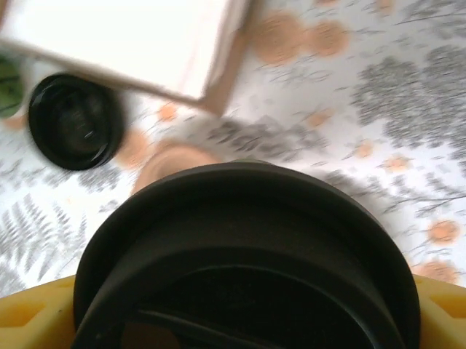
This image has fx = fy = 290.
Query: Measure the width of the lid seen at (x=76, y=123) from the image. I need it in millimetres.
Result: 91 mm.
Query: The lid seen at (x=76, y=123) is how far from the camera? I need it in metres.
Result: 0.275 m.
